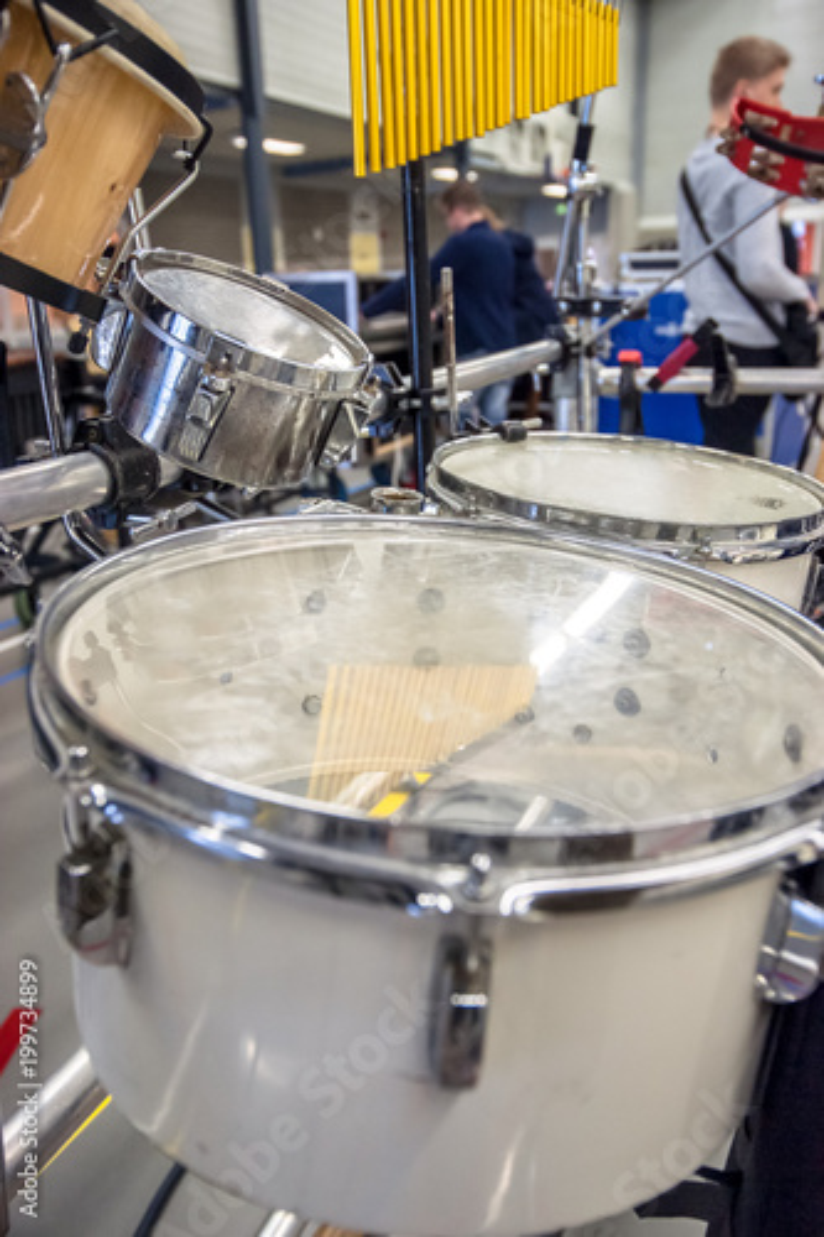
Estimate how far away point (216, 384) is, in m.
0.88
